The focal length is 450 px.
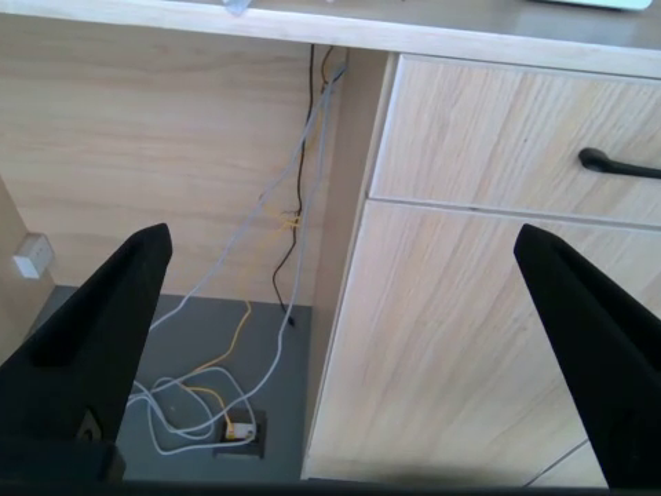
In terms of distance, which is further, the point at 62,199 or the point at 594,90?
the point at 62,199

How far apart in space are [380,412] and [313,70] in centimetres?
56.9

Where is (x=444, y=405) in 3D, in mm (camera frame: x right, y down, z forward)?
(160, 223, 660)

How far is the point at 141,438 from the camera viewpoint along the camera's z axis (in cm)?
101.8

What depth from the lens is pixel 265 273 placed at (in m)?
1.192

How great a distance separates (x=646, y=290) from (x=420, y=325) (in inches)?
8.68

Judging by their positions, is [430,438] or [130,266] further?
[430,438]

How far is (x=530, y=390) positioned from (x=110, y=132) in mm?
870

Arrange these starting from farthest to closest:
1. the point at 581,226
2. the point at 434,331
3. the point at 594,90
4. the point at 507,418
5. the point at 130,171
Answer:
1. the point at 130,171
2. the point at 507,418
3. the point at 434,331
4. the point at 581,226
5. the point at 594,90

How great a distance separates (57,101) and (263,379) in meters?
0.742

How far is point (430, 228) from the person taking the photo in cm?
41.7

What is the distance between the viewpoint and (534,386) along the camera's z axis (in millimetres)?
612

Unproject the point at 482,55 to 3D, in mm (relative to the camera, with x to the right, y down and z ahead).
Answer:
(98, -123, 307)

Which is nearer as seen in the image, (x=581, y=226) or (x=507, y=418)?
(x=581, y=226)

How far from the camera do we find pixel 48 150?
37.71 inches

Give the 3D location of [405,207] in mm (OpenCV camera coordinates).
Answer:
(63, -33, 400)

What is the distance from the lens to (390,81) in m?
0.324

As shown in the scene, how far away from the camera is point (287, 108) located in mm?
870

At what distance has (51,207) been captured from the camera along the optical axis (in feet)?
3.509

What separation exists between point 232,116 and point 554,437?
30.31 inches

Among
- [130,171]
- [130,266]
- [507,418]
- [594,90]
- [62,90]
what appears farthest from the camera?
[130,171]

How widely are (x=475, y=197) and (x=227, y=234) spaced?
2.627 feet

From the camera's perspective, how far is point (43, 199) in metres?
1.053
